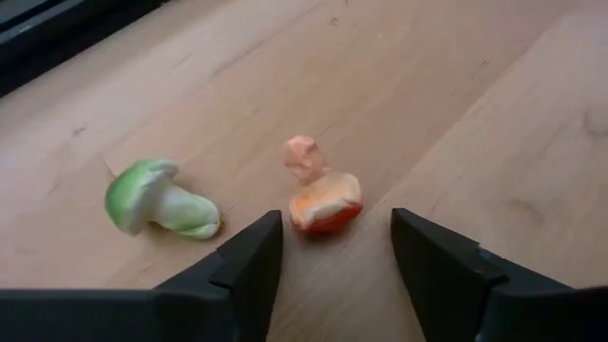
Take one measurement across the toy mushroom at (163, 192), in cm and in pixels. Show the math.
True size ~ 2.1 cm
Opposite edges: (162, 225), (166, 160)
Size in the image = sqrt((166 - 162)**2 + (225 - 160)**2) = 65 px
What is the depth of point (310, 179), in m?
0.104
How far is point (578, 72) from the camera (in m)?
0.131
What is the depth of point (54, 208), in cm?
11.5
